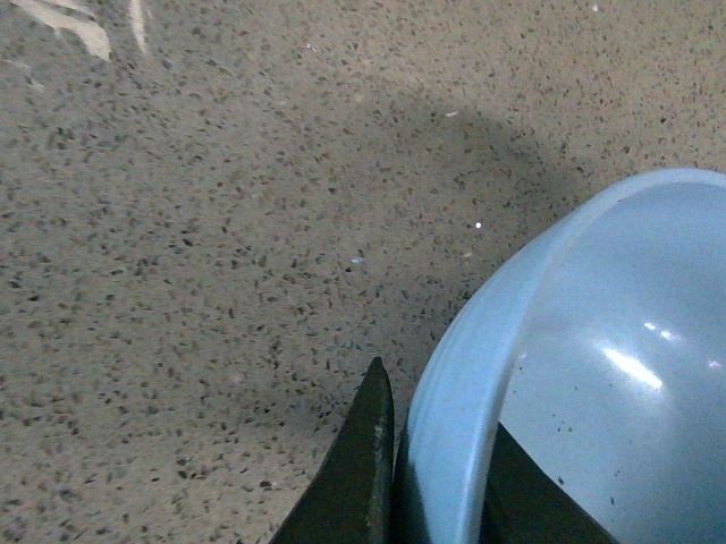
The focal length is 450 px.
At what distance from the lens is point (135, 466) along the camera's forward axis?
118mm

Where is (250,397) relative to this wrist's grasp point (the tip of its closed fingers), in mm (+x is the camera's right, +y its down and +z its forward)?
(-41, 12, 27)

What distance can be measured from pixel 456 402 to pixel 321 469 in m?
0.02

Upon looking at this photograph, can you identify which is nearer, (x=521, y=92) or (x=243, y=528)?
(x=243, y=528)

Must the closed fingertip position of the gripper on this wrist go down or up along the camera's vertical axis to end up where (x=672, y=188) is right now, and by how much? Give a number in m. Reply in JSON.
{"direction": "up", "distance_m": 0.039}

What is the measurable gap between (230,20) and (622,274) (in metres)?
0.14

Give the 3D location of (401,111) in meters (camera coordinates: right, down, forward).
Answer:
(0.014, -0.059, 0.160)

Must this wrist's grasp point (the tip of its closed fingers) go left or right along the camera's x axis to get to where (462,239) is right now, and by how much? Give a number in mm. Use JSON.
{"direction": "right", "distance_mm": 25}

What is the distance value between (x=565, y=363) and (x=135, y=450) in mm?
122

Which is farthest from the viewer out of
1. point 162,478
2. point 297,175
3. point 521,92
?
point 521,92

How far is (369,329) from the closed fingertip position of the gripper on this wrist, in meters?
0.04

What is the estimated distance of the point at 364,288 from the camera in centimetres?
14.4

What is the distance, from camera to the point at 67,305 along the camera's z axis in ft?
0.40

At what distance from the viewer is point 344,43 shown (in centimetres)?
15.9

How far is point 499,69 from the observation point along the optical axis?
0.575 feet

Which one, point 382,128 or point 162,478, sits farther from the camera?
point 382,128

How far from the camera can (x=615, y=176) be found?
181 millimetres

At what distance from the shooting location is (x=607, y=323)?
0.13 m

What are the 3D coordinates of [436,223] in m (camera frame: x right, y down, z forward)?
(0.025, -0.019, 0.155)

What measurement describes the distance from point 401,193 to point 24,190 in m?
0.11

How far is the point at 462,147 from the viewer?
16.4cm

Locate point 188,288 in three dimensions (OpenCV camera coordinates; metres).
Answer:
(-0.050, 0.003, 0.130)

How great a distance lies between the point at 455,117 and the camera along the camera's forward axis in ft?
0.54

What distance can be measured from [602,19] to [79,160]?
0.21 metres

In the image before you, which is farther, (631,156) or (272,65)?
(631,156)

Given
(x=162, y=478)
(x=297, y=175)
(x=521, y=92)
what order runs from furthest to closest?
1. (x=521, y=92)
2. (x=297, y=175)
3. (x=162, y=478)

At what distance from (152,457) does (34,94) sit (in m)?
0.11
